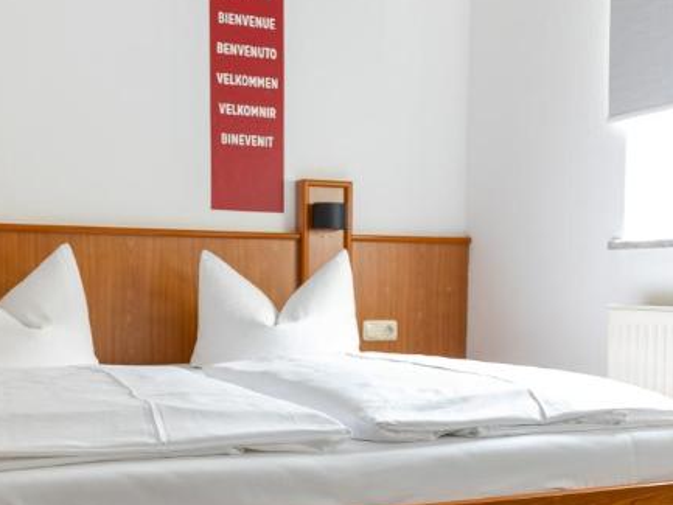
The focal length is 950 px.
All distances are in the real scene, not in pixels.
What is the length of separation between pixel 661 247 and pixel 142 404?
2.02 meters

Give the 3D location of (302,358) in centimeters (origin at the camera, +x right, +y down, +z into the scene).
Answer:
(-10, 32, 286)

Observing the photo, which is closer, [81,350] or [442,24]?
[81,350]

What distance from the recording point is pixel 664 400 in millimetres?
2200

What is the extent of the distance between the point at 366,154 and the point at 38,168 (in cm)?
137

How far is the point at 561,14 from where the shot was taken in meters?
3.86

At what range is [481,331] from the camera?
4330 mm

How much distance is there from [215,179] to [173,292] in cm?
50

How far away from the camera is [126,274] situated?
379 centimetres

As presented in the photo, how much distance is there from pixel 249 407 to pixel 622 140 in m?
2.11

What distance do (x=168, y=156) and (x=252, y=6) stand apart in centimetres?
71

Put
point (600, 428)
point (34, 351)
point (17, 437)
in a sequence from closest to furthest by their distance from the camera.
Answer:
point (17, 437) → point (600, 428) → point (34, 351)

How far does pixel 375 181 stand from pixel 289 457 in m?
2.58

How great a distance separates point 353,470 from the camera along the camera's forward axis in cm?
182

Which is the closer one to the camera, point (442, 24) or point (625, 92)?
point (625, 92)

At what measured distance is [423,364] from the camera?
2.62 metres

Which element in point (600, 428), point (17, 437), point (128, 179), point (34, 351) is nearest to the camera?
point (17, 437)

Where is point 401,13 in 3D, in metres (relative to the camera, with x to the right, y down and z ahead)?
(0.30, -1.05, 4.36)

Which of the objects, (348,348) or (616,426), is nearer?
(616,426)

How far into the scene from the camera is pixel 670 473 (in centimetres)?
207

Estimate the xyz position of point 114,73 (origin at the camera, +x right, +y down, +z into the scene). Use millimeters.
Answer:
(-855, -682, 3834)

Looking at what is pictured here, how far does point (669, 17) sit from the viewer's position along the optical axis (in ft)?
10.6

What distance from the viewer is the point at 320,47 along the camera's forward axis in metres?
4.17
